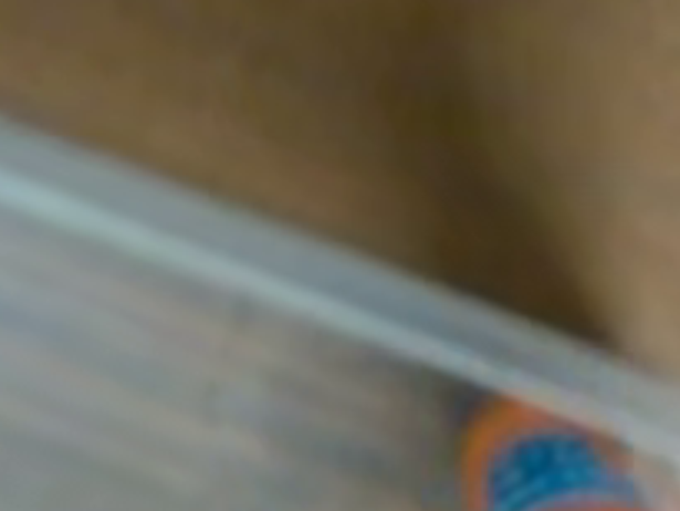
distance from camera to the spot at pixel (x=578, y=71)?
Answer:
8.0 inches.
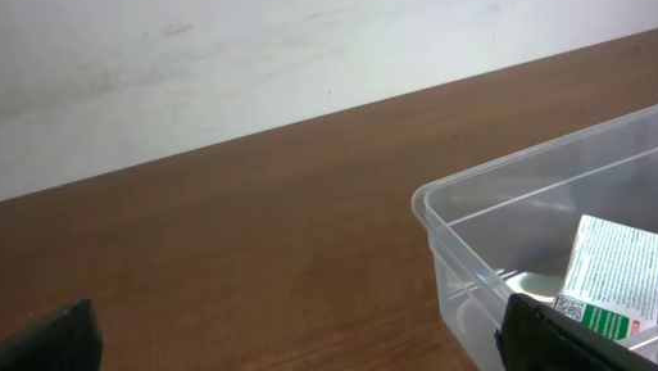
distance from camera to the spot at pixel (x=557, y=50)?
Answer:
26.6 inches.
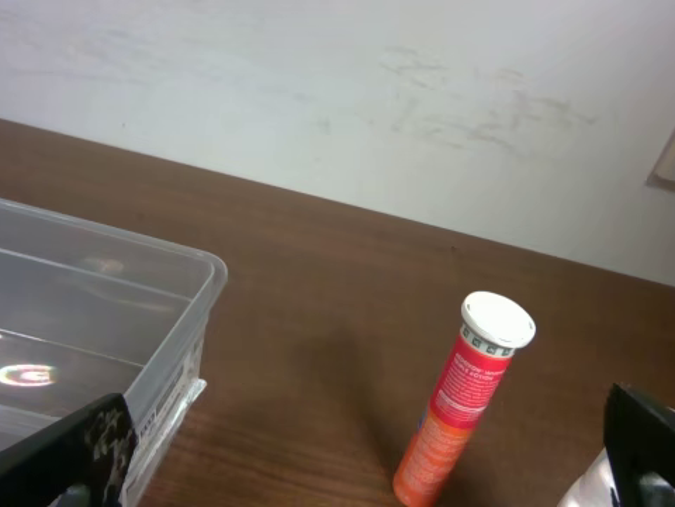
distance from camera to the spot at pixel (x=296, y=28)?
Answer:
21.1 inches.
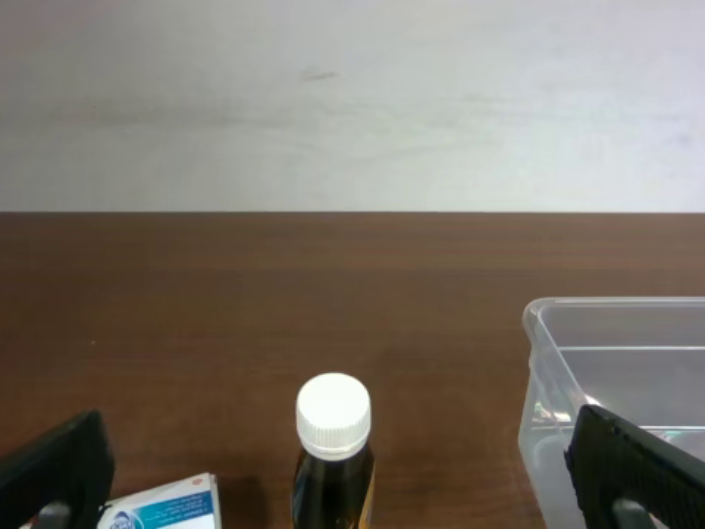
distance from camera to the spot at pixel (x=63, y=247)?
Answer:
21.3 inches.
